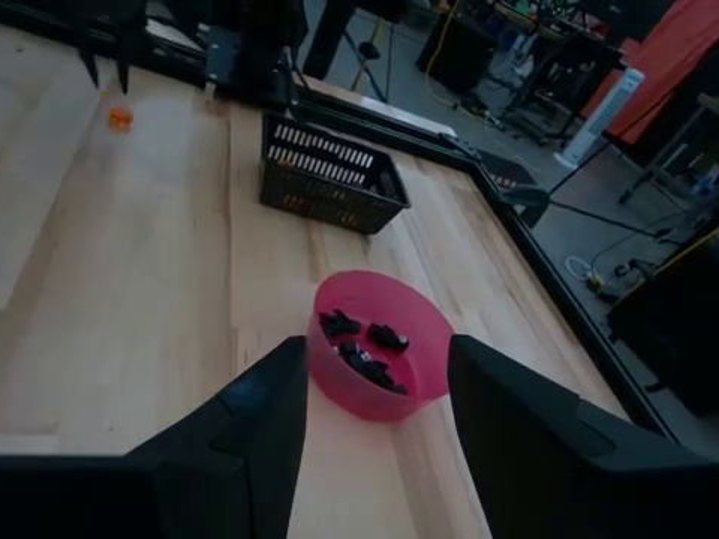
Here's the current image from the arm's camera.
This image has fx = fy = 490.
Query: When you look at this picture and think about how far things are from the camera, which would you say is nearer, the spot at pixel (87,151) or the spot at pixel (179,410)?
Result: The spot at pixel (179,410) sits closer.
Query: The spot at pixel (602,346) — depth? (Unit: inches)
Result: Roughly 21.1in from the viewpoint.
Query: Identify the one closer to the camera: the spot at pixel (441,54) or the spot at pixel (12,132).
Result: The spot at pixel (12,132) is closer.
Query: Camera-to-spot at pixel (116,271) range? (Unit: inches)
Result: About 13.4in from the camera.
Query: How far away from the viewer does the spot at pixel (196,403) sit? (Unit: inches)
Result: Somewhere near 11.6in.
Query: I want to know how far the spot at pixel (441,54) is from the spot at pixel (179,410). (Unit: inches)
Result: They're about 164.6in apart.
